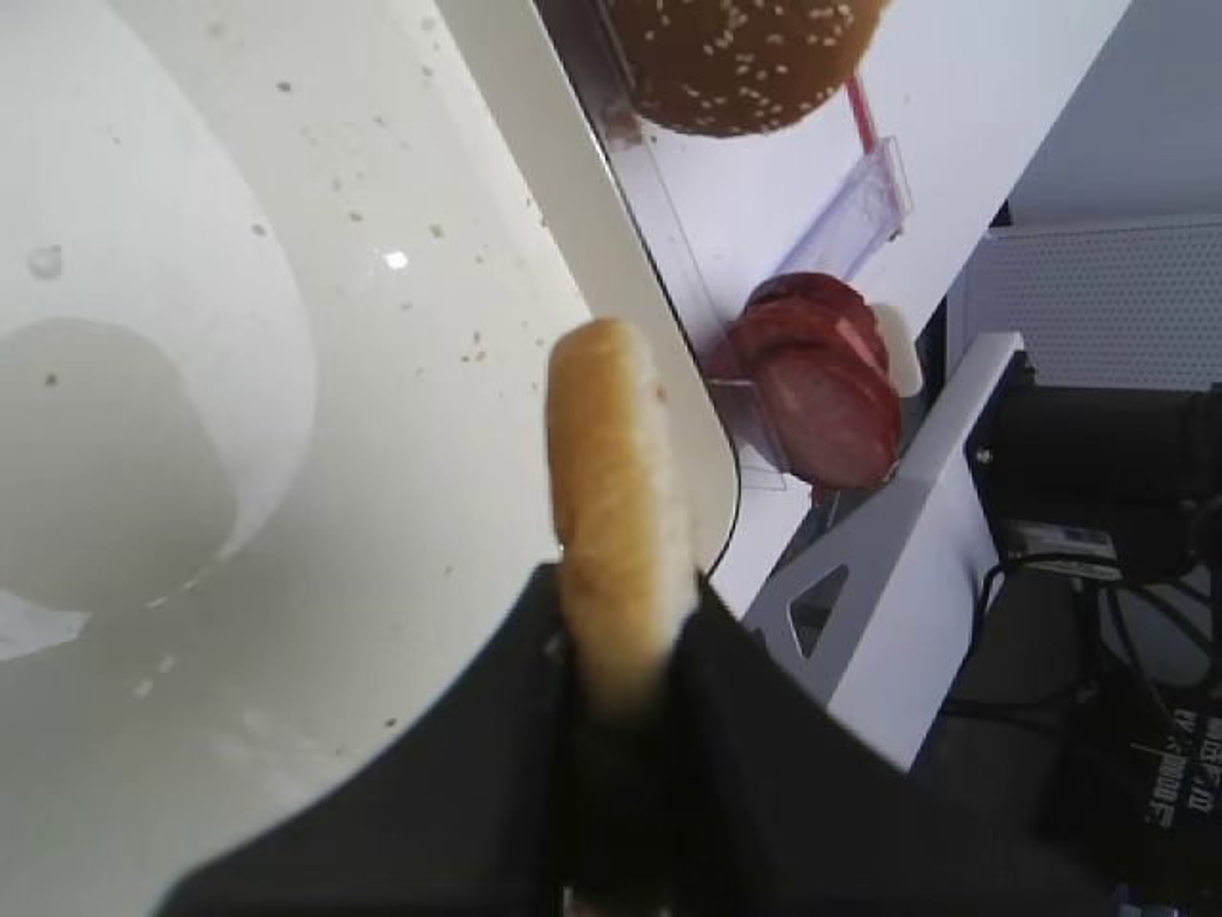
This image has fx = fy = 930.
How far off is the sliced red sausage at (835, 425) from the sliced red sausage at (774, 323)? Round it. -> ~4cm
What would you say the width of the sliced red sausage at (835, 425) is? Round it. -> ~4cm
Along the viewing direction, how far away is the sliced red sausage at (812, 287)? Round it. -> ~31cm
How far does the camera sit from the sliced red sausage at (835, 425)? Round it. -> ~29cm
